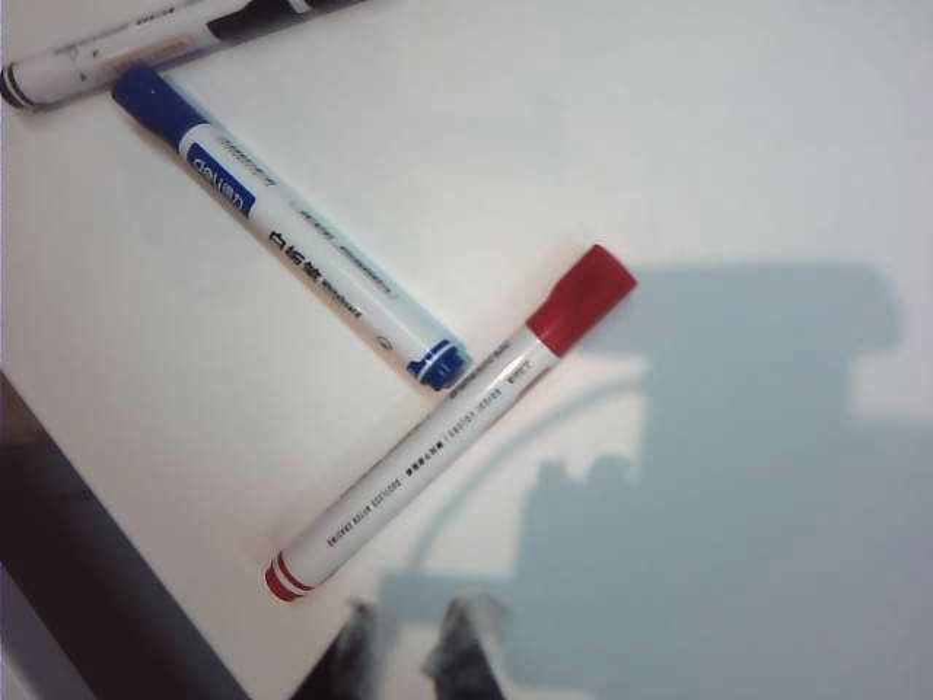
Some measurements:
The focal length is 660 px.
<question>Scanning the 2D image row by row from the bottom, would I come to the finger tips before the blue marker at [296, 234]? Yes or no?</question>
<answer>yes</answer>
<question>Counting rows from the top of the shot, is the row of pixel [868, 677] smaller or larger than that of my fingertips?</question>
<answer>larger</answer>
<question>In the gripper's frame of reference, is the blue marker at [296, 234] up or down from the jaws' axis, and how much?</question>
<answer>up by 0.5 centimetres</answer>
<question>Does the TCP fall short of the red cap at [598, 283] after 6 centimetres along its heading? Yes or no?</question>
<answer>yes</answer>
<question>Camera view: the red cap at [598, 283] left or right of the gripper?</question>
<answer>right</answer>
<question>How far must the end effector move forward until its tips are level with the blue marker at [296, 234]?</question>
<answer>roughly 12.9 centimetres</answer>
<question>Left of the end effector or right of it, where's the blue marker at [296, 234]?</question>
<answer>left</answer>
